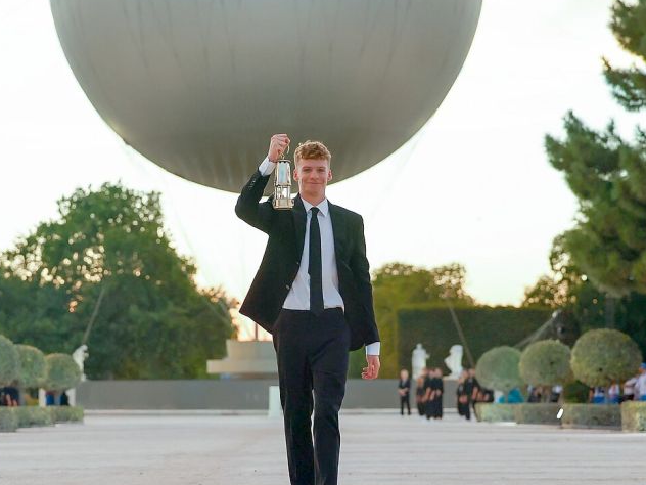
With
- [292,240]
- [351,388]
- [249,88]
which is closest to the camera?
[292,240]

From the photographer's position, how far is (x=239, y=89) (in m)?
27.6

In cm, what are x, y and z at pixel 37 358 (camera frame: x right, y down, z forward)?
(-772, 314, 4597)

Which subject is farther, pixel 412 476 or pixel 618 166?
pixel 618 166

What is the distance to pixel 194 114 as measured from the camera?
27.8 meters

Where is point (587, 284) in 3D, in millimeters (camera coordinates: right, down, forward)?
(10839, 1740, 70162)

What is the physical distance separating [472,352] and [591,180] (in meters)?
42.5

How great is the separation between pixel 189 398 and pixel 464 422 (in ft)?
89.5

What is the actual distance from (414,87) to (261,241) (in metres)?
9.86

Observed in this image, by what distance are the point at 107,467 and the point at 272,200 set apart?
7709 millimetres

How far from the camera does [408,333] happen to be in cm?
7742

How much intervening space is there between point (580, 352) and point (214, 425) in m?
8.76

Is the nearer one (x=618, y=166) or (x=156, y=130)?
(x=156, y=130)

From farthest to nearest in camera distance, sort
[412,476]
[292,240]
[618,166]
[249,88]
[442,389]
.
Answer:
[442,389] > [618,166] > [249,88] > [412,476] > [292,240]

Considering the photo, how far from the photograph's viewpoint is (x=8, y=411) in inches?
1354

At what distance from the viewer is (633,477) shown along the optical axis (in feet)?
41.4

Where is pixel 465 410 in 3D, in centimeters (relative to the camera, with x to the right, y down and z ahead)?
(432, 509, 5174)

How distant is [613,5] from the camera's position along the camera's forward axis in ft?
112

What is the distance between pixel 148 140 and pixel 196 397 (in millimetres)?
43367

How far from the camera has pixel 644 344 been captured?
2614 inches

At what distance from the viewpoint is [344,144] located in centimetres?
2868

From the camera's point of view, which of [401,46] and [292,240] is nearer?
[292,240]

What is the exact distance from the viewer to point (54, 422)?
4265cm
